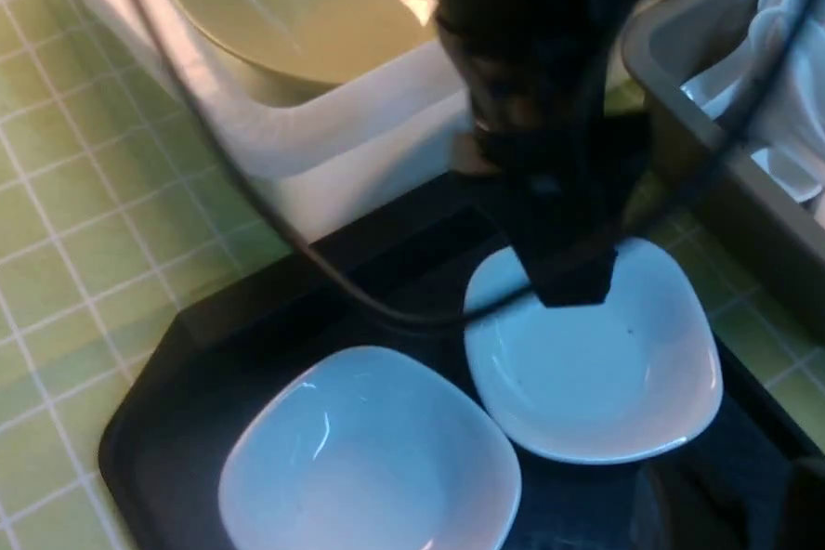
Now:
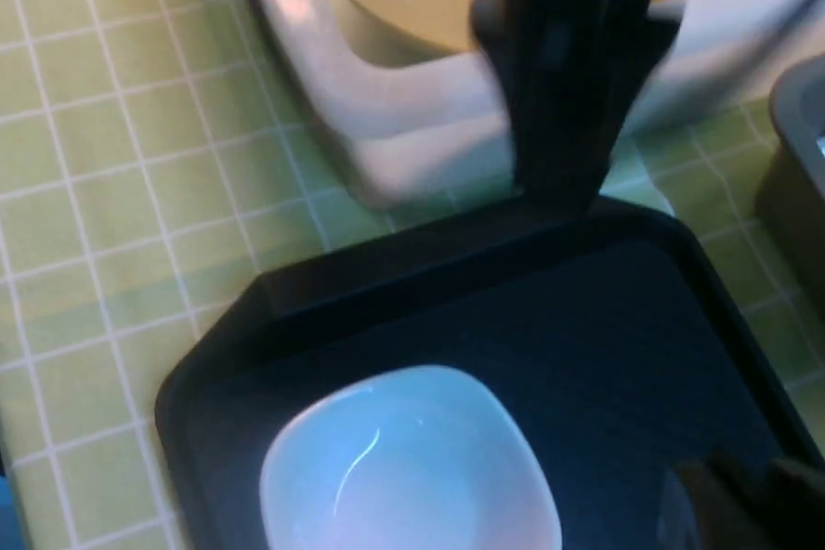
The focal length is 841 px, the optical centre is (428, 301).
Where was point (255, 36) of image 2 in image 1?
[144, 102]
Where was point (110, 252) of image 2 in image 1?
[37, 326]
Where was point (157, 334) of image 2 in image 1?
[93, 392]
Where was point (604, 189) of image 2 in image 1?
hidden
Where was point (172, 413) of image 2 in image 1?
[117, 463]
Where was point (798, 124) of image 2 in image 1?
[657, 74]
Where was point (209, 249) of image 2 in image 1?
[131, 303]
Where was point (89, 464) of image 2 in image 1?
[46, 528]
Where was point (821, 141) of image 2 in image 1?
[685, 86]
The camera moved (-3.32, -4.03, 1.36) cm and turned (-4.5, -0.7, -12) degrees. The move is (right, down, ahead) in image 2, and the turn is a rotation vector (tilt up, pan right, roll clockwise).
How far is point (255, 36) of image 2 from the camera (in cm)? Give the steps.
Same point in image 1: (144, 102)
Lens distortion: small
With the camera's turn undone = (144, 102) rotated by (4.5, 0.7, 12) degrees = (204, -23)
Shift in y = -23 − 36 = -59 px
Pixels from centre = -23 − 301 = -324 px
Depth = (focal length × move down − pixels from centre × move ahead) / shift = (841 × (-4.03) − (-324) × 1.36) / (-59) = (-3389.23 − (-440.64)) / (-59) = -2948.59 / (-59) = 50.0 cm
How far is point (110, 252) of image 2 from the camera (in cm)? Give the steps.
Same point in image 1: (37, 326)
Lens distortion: small
With the camera's turn undone = (37, 326) rotated by (4.5, 0.7, 12) degrees = (58, 180)
Shift in y = 180 − 252 = -72 px
Pixels from centre = 180 − 301 = -121 px
Depth = (focal length × move down − pixels from centre × move ahead) / shift = (841 × (-4.03) − (-121) × 1.36) / (-72) = (-3389.23 − (-164.56)) / (-72) = -3224.67 / (-72) = 44.8 cm
